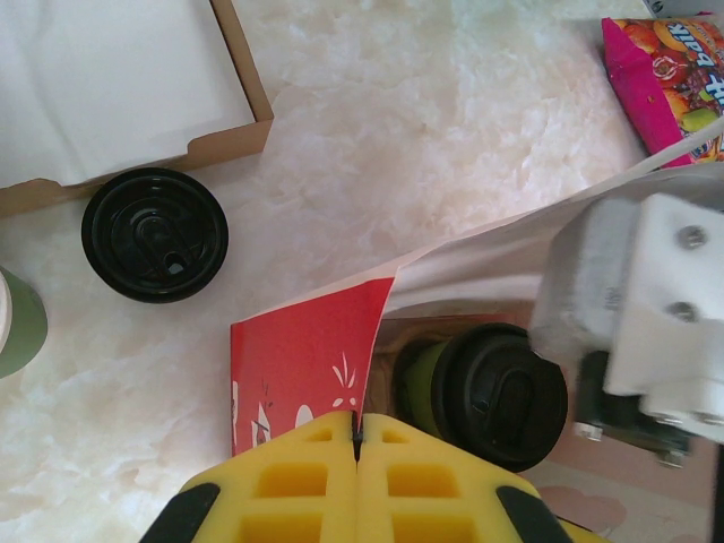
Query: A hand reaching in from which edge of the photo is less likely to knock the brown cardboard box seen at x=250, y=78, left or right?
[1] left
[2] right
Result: 2
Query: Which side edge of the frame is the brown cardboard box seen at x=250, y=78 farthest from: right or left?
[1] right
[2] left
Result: 1
